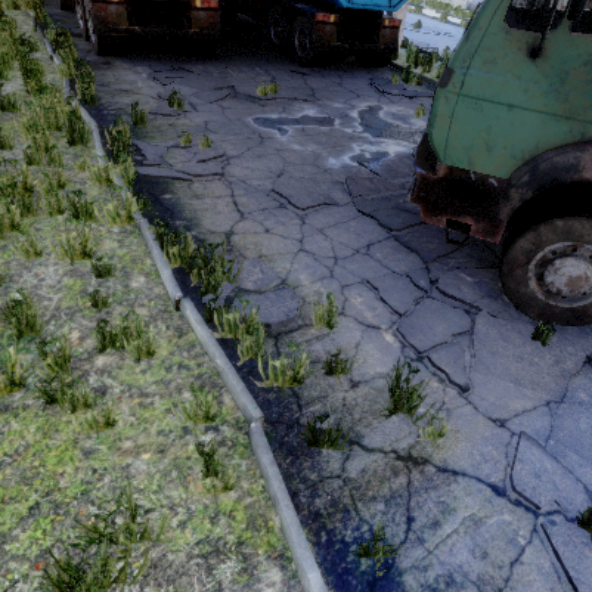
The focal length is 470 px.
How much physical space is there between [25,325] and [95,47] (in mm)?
9520

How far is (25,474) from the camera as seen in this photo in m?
3.24

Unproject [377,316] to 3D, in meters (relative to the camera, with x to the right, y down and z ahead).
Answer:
(0.82, 0.19, 4.60)

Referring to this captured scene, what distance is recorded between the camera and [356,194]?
21.8 ft

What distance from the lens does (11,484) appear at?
3.19 metres

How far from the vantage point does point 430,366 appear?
13.5 ft

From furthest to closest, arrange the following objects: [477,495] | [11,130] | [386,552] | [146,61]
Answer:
[146,61] > [11,130] > [477,495] > [386,552]

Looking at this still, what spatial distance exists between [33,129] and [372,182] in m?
4.63

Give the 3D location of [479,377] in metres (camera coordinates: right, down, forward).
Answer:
(1.63, 0.71, 4.04)

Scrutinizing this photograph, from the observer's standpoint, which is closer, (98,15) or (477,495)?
(477,495)

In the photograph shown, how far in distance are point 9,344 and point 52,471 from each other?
4.29 feet

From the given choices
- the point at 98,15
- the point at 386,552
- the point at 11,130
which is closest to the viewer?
the point at 386,552

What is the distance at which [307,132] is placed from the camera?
8583 mm

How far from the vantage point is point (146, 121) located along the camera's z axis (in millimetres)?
7960

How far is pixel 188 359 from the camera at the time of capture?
4045 millimetres

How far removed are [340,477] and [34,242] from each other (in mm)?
3659

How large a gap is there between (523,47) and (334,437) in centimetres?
329

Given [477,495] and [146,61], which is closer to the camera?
[477,495]

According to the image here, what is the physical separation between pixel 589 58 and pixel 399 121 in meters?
6.74

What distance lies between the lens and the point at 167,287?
15.1 ft

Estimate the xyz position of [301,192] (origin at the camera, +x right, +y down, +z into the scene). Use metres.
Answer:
(0.12, -1.45, 6.48)

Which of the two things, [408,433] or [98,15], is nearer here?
[408,433]

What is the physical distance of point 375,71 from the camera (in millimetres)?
13257
